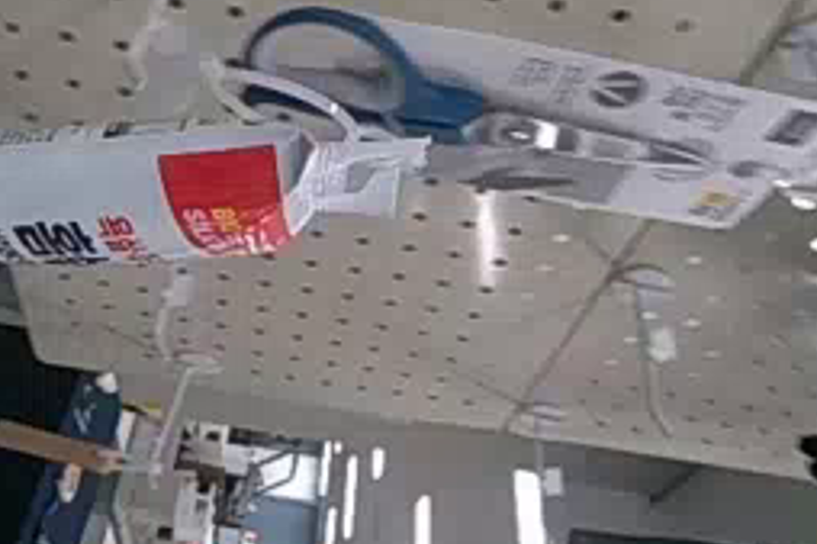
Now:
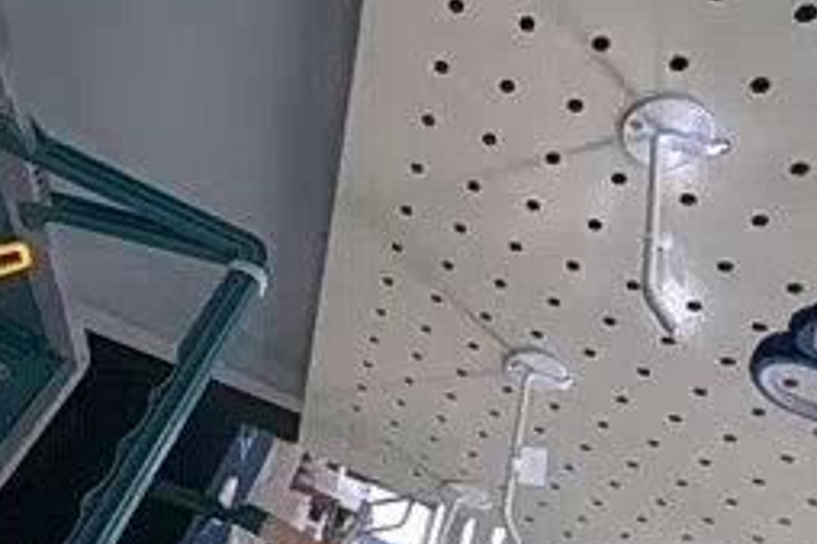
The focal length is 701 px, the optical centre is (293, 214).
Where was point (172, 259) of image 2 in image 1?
out of view
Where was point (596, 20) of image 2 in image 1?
out of view
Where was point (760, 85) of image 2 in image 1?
out of view
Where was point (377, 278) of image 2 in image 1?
hidden
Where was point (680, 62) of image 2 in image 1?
out of view
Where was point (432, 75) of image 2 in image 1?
out of view
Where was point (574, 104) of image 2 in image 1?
out of view
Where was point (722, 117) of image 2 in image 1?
out of view
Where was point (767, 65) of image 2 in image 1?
out of view
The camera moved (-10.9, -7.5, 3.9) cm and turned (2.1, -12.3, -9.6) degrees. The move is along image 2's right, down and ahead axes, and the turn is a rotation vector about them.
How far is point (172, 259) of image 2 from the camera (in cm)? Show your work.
Same point in image 1: out of view, so can't triangulate
Estimated depth: about 54.7 cm
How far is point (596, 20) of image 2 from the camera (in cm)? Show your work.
Same point in image 1: out of view, so can't triangulate
Estimated depth: about 26.3 cm
